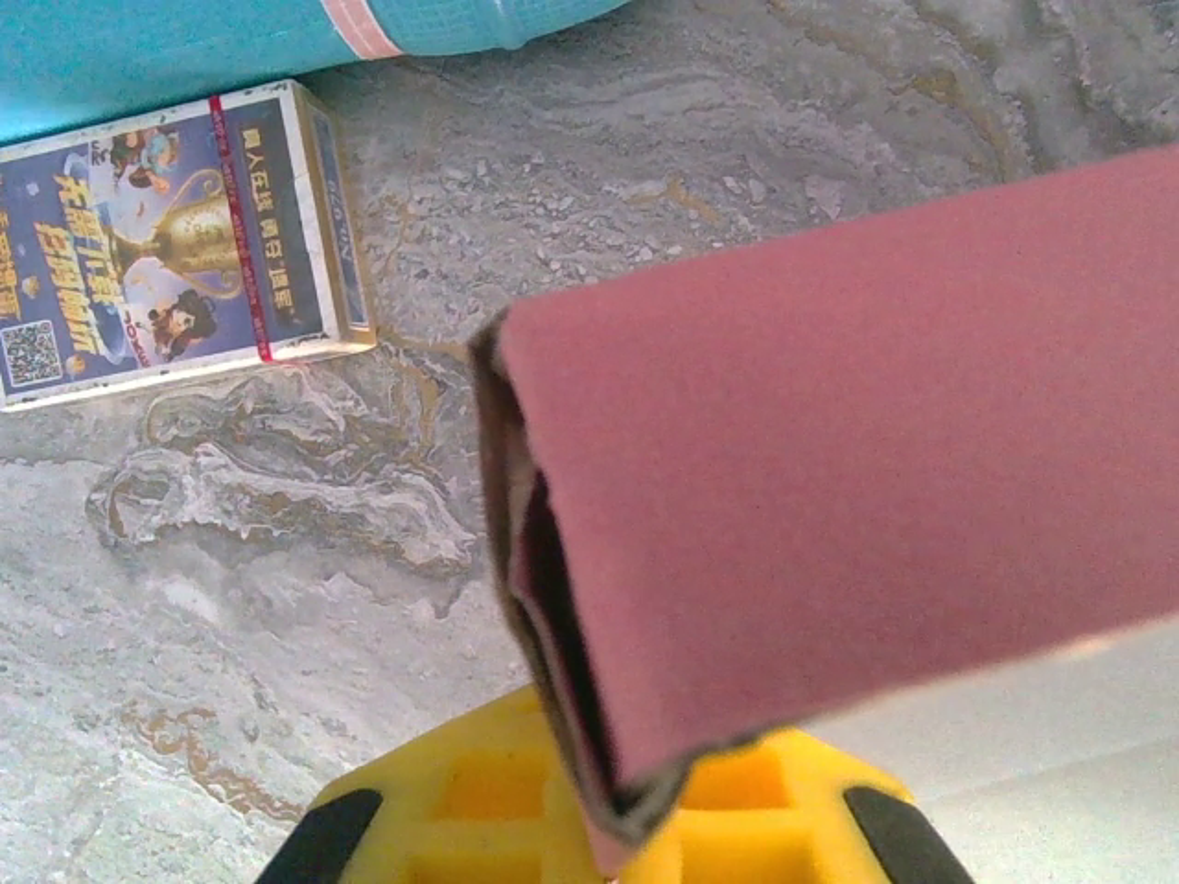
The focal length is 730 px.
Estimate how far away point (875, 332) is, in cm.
5.7
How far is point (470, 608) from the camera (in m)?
0.184
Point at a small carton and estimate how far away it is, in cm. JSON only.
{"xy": [177, 244], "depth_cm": 16.3}
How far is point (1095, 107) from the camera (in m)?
0.159
